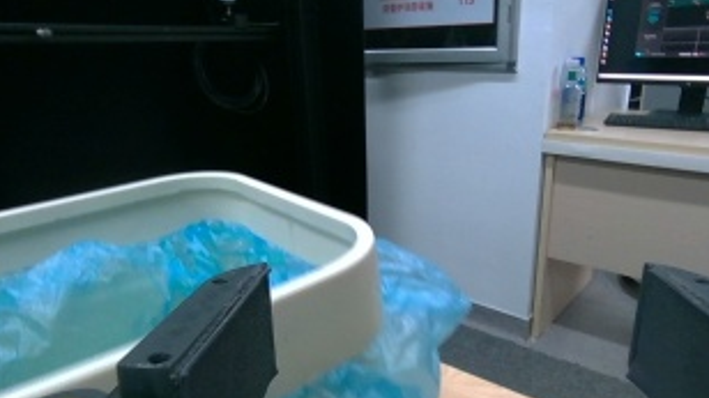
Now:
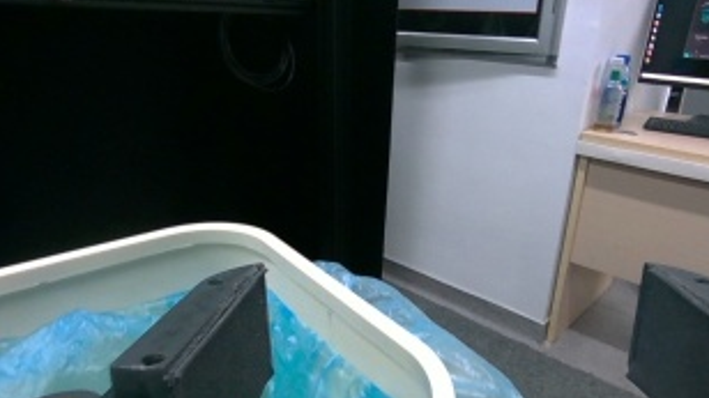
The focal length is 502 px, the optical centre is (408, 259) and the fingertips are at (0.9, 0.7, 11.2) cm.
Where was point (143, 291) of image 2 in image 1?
[140, 231]
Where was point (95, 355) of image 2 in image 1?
[104, 269]
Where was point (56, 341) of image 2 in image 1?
[72, 259]
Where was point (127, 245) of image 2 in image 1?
[123, 190]
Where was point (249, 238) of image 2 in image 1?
[228, 180]
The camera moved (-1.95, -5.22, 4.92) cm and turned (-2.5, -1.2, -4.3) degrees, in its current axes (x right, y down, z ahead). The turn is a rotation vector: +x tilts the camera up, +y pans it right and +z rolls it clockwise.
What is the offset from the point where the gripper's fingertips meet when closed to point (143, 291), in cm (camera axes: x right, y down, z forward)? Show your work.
In image 1: (140, 231)
Lens distortion: small
Without the rotation = (140, 231) rotated by (2.5, 1.2, 4.3) degrees = (156, 190)
Disparity in y = 190 − 291 = -101 px
Pixels from centre = 190 − 259 = -69 px
Depth = (focal length × move down − pixels from centre × move ahead) ÷ disparity = (502 × (-5.22) − (-69) × 4.92) ÷ (-101) = (-2620.44 − (-339.48)) ÷ (-101) = -2280.96 ÷ (-101) = 22.6 cm
Right of the camera = (x − centre x) × depth ÷ focal length = (143 − 408) × 22.6 ÷ 502 = -11.9 cm
Down from the camera = (y − centre y) × depth ÷ focal length = (291 − 259) × 22.6 ÷ 502 = 1.4 cm
From the fingertips = (right, down, depth) − fingertips = (-11.9, 1.4, 22.6) − (0.9, 0.7, 11.2) = (-12.8, 0.7, 11.4) cm
Between the fingers? no
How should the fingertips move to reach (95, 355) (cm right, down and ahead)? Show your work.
In image 1: (104, 269)
Lens distortion: small
Without the rotation = (104, 269) rotated by (2.5, 1.2, 4.3) degrees = (119, 225)
Disparity in y = 225 − 355 = -130 px
Pixels from centre = 225 − 259 = -34 px
Depth = (focal length × move down − pixels from centre × move ahead) ÷ disparity = (502 × (-5.22) − (-34) × 4.92) ÷ (-130) = (-2620.44 − (-167.28)) ÷ (-130) = -2453.16 ÷ (-130) = 18.9 cm
Right of the camera = (x − centre x) × depth ÷ focal length = (95 − 408) × 18.9 ÷ 502 = -11.8 cm
Down from the camera = (y − centre y) × depth ÷ focal length = (355 − 259) × 18.9 ÷ 502 = 3.6 cm
From the fingertips = (right, down, depth) − fingertips = (-11.8, 3.6, 18.9) − (0.9, 0.7, 11.2) = (-12.7, 2.9, 7.7) cm
Between the fingers? no
